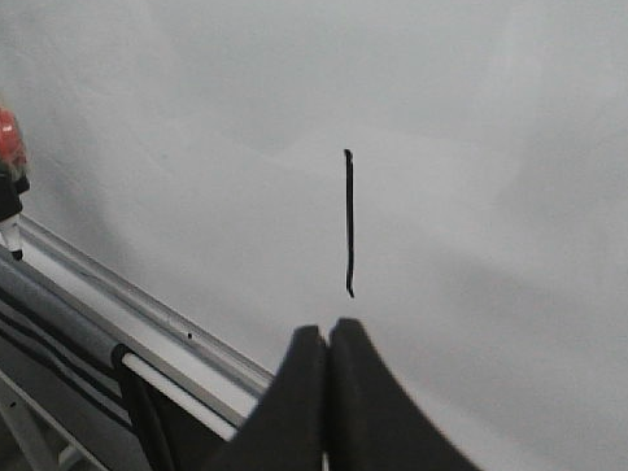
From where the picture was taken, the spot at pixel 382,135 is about 20 cm away.
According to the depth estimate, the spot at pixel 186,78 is 25 cm from the camera.
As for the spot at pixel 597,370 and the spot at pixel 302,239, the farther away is the spot at pixel 302,239.
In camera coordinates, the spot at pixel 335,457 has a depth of 9 cm.
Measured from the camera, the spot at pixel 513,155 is 18 cm away.
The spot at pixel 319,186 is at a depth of 23 cm.
